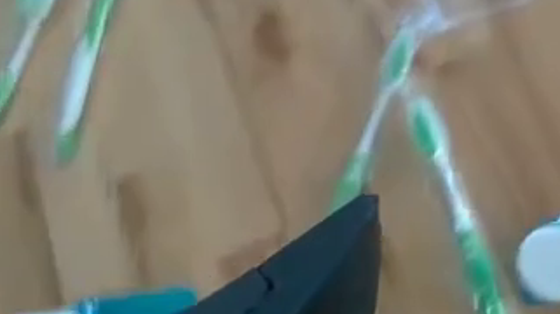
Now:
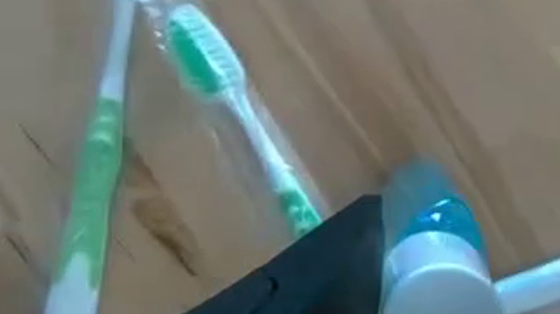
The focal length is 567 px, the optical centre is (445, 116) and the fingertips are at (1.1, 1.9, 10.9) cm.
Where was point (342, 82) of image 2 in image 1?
[511, 162]
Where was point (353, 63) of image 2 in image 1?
[520, 149]
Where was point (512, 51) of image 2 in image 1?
out of view
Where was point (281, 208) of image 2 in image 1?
[458, 241]
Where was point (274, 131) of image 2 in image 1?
[462, 187]
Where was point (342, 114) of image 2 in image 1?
[509, 184]
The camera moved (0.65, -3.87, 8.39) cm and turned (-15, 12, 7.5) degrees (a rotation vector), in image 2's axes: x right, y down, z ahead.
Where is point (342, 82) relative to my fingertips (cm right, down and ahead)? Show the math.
In image 1: (511, 162)
Lens distortion: small
Without the rotation = (511, 162) rotated by (15, -12, -7.5) degrees = (387, 11)
Parallax in y = 11 - 82 = -71 px
Pixels from centre = 11 - 116 = -105 px
Depth = (focal length · move down - pixels from centre · move ahead) / parallax = (567 · (-3.87) - (-105) · 8.39) / (-71) = (-2194.29 - (-880.95)) / (-71) = -1313.34 / (-71) = 18.5 cm
Right of the camera = (x - centre x) · depth / focal length = (342 - 445) · 18.5 / 567 = -3.4 cm
Down from the camera = (y - centre y) · depth / focal length = (82 - 116) · 18.5 / 567 = -1.1 cm
From the fingertips = (right, down, depth) - fingertips = (-3.4, -1.1, 18.5) - (1.1, 1.9, 10.9) = (-4.5, -3.0, 7.6) cm
Between the fingers? no
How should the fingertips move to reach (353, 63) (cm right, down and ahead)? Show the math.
In image 1: (520, 149)
Lens distortion: small
Without the rotation = (520, 149) rotated by (15, -12, -7.5) degrees = (394, -3)
Parallax in y = -3 - 63 = -66 px
Pixels from centre = -3 - 116 = -119 px
Depth = (focal length · move down - pixels from centre · move ahead) / parallax = (567 · (-3.87) - (-119) · 8.39) / (-66) = (-2194.29 - (-998.41)) / (-66) = -1195.88 / (-66) = 18.1 cm
Right of the camera = (x - centre x) · depth / focal length = (353 - 445) · 18.1 / 567 = -2.9 cm
Down from the camera = (y - centre y) · depth / focal length = (63 - 116) · 18.1 / 567 = -1.7 cm
From the fingertips = (right, down, depth) - fingertips = (-2.9, -1.7, 18.1) - (1.1, 1.9, 10.9) = (-4.0, -3.6, 7.2) cm
Between the fingers? no
